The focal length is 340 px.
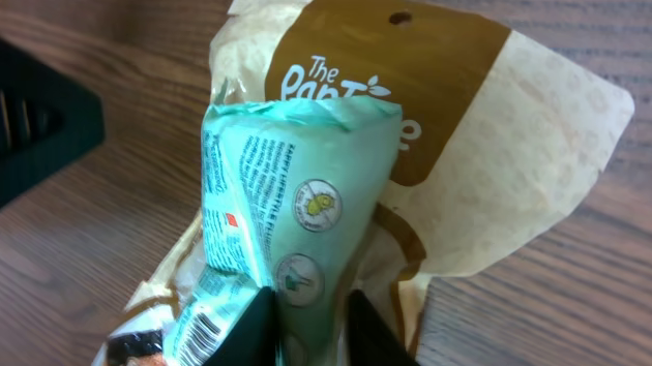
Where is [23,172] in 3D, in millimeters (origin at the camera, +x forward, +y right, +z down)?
(74, -68, -2)

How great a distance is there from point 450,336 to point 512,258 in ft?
0.132

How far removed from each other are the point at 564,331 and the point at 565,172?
0.194 ft

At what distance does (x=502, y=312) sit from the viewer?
12.8 cm

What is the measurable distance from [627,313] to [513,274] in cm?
3.5

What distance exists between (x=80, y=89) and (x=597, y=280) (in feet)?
0.570

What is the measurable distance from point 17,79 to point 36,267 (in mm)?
224

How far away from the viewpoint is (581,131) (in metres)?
0.108

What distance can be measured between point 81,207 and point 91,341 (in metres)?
0.089

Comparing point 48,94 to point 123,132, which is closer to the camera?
point 48,94

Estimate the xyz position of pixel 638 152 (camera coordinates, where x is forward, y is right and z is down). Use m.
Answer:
(0.109, 0.101, -0.010)

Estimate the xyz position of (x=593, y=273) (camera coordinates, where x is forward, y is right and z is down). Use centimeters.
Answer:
(11.6, 9.3, 3.1)

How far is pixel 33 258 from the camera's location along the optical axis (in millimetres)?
231

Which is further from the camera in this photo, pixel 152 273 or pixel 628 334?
pixel 152 273

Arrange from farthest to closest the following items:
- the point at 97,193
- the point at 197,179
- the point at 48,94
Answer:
1. the point at 97,193
2. the point at 197,179
3. the point at 48,94

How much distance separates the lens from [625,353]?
11.5 cm

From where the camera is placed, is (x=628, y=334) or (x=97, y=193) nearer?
(x=628, y=334)

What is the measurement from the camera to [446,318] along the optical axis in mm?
136

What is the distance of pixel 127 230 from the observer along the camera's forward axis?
7.70 inches

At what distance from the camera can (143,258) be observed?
193 mm

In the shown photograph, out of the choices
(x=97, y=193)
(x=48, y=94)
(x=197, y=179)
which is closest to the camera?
(x=48, y=94)

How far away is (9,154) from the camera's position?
73 millimetres

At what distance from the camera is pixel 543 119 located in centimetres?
10.7
